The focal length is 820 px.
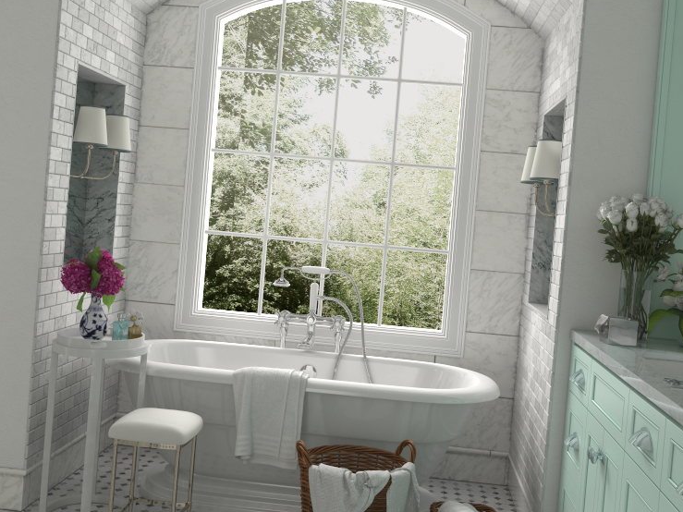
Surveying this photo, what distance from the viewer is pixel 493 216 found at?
16.4 ft

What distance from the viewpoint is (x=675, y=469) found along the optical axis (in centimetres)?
227

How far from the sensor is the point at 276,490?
4307 millimetres

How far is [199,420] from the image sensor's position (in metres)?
3.88

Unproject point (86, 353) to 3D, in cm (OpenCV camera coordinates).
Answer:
(-118, 45, 382)

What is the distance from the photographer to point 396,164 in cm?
508

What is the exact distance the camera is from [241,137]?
405 inches

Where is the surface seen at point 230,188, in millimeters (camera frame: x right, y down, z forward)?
(-1398, -846, 10324)

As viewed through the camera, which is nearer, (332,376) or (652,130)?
(652,130)

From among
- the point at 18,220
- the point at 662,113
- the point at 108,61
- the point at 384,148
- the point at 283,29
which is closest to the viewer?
the point at 662,113

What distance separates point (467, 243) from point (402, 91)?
5.41m

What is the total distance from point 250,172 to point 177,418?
6.77 m

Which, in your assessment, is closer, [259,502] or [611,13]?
[611,13]

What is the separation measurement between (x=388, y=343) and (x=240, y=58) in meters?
6.16

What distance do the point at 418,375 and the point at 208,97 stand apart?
7.08 feet

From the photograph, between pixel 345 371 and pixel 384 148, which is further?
pixel 384 148

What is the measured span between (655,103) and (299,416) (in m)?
2.23

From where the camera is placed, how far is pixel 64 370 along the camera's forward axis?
4418 millimetres

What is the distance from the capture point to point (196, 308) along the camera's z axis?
205 inches

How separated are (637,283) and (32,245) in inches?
112

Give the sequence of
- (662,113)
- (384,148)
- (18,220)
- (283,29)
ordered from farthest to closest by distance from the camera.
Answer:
(384,148) > (283,29) > (18,220) > (662,113)

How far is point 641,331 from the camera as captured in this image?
11.5 ft

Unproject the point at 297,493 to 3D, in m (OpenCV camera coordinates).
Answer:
(-0.23, 1.23, 4.29)
